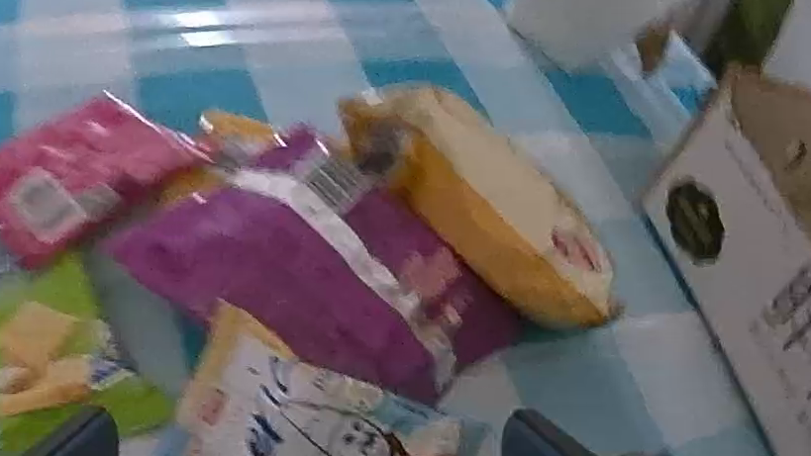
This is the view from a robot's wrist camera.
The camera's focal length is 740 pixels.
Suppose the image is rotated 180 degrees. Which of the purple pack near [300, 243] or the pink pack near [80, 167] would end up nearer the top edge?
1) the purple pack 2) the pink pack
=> 1) the purple pack
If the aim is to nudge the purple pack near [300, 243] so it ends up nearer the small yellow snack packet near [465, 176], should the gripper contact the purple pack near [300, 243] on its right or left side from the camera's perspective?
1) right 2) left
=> 2) left
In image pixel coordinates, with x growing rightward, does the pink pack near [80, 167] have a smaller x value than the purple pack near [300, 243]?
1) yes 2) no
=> 1) yes
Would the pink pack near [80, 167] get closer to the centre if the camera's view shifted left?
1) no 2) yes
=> 2) yes
